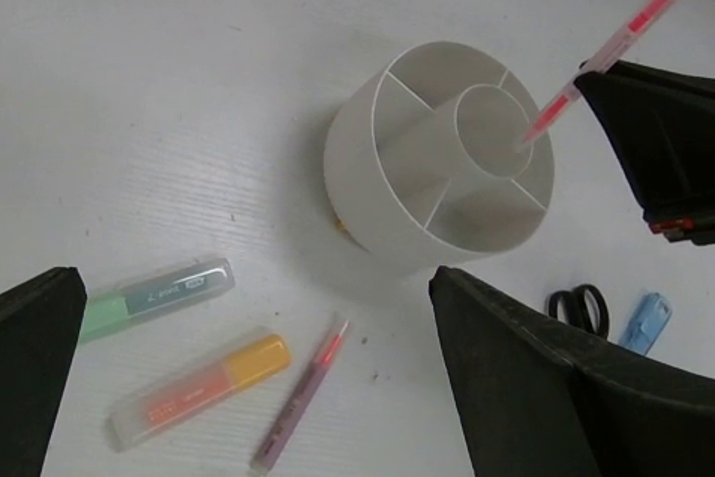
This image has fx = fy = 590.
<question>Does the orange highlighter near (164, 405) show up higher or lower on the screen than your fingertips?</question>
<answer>lower</answer>
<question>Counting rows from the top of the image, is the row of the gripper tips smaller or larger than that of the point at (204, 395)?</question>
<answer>smaller</answer>
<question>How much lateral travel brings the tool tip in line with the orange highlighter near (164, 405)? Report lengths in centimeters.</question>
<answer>6.4 to the left</answer>
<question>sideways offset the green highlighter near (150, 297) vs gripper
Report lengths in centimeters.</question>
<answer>7.4 to the left</answer>
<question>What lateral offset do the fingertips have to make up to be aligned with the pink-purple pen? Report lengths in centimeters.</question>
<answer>0.9 to the right</answer>
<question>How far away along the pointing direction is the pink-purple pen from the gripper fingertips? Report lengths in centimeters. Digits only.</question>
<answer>5.4</answer>
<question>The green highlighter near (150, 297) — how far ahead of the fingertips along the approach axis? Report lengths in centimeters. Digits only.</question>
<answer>10.8</answer>
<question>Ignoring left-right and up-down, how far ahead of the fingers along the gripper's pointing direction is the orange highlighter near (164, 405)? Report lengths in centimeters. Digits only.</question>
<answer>5.2</answer>
